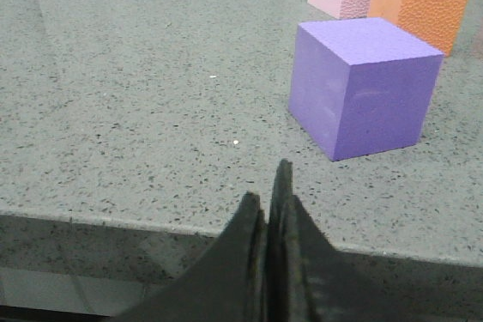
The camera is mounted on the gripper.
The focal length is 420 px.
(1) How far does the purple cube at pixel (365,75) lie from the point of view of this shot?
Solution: 21 centimeters
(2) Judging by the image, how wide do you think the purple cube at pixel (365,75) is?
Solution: 8 centimeters
